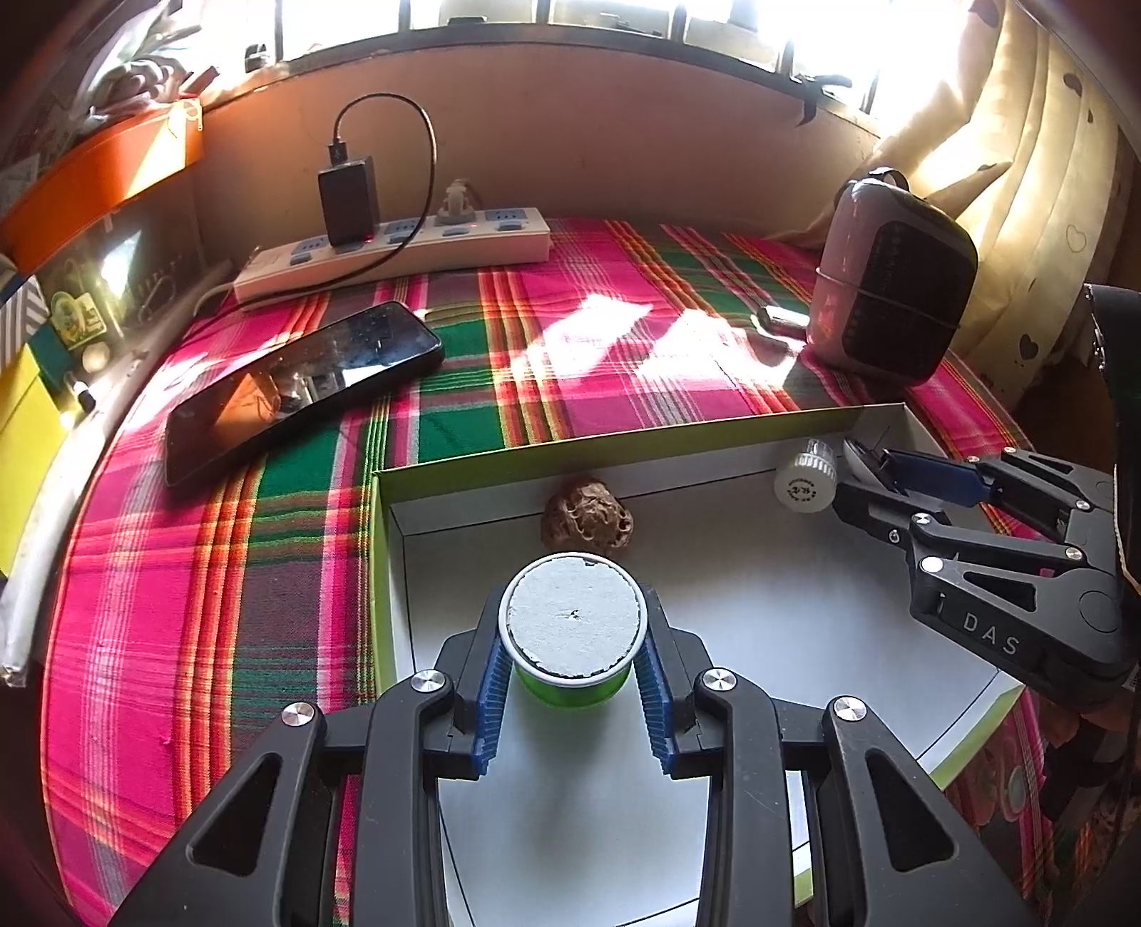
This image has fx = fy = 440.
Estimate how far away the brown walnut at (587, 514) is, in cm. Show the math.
Actual size: about 2.8 cm
Opposite edges: (543, 510), (633, 519)
Size in the image = sqrt((633 - 543)^2 + (519 - 510)^2) = 90 px
Distance from the camera = focal length * actual size / size in the image = 440 * 2.8 / 90 = 13.7 cm
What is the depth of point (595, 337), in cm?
23.4
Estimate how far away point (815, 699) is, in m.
0.119
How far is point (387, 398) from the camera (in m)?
0.195
